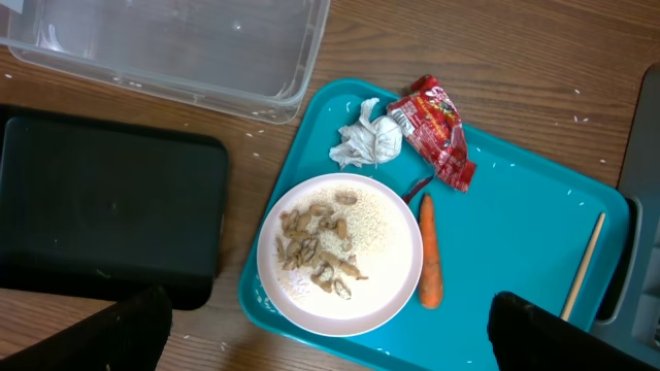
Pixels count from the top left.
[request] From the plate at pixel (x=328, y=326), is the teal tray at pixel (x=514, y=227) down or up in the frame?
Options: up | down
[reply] up
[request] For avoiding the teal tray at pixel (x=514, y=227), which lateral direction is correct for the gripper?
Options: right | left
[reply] left
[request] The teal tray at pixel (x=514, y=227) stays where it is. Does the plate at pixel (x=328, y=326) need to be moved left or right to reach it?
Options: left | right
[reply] right
